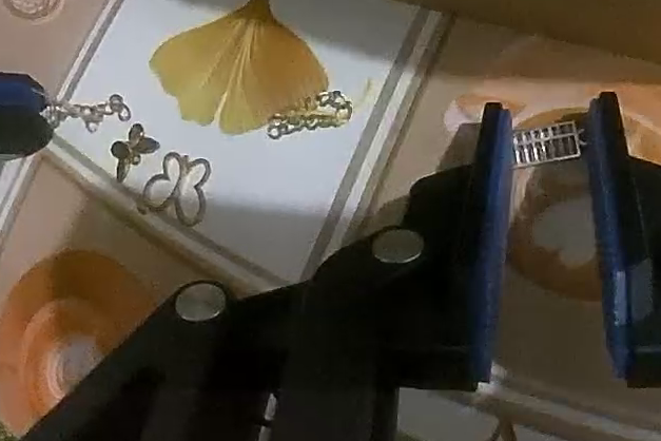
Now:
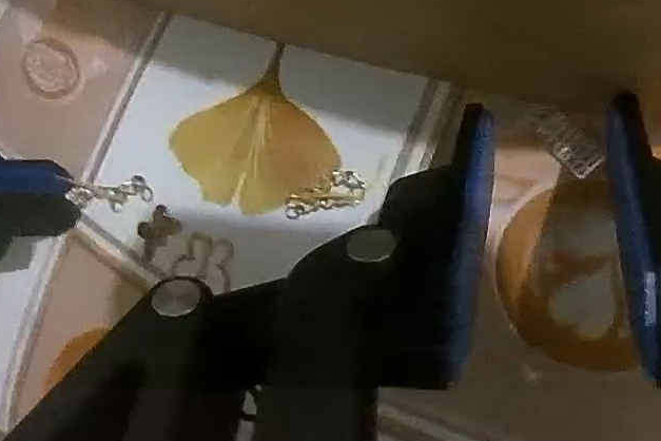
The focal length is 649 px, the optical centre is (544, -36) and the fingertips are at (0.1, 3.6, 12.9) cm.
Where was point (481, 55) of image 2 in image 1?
out of view
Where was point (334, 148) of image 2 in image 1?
[322, 69]
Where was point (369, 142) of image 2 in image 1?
[357, 66]
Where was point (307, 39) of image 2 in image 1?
out of view
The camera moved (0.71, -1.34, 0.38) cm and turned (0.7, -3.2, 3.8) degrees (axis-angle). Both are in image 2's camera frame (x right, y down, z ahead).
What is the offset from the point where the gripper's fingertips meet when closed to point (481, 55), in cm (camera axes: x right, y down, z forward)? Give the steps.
In image 1: out of view, so can't triangulate
Depth ≈ 12.2 cm
Right of the camera = (x - centre x) · depth / focal length = (481 - 544) · 12.2 / 649 = -1.2 cm
Down from the camera = (y - centre y) · depth / focal length = (55 - (-36)) · 12.2 / 649 = 1.7 cm
From the fingertips = (right, down, depth) - fingertips = (-1.2, 1.7, 12.2) - (0.1, 3.6, 12.9) = (-1.3, -1.9, -0.7) cm
Would closing now pinch that exact spot? no
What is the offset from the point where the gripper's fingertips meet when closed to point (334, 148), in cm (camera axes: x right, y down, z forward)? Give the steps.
In image 1: (322, 69)
Lens distortion: too large to triangulate
Depth ≈ 14.1 cm
Right of the camera ≈ -4.9 cm
Down from the camera ≈ 4.3 cm
From the fingertips = (right, down, depth) - fingertips = (-4.9, 4.3, 14.1) - (0.1, 3.6, 12.9) = (-5.0, 0.7, 1.2) cm
Would closing now pinch that exact spot? maybe
